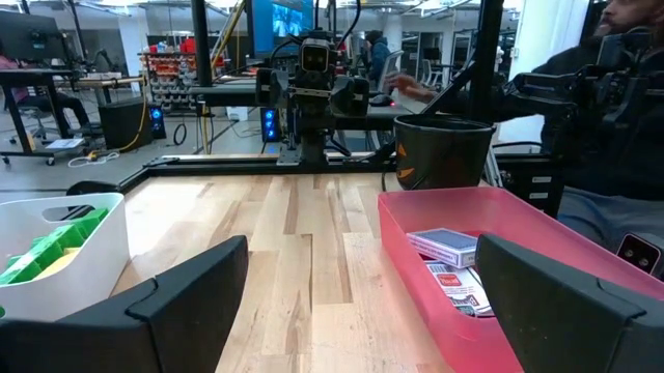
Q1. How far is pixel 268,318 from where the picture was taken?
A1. 333 mm.

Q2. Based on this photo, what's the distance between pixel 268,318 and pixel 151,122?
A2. 4092 mm.

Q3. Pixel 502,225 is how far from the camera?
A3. 473 mm.

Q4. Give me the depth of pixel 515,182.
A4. 790 mm.

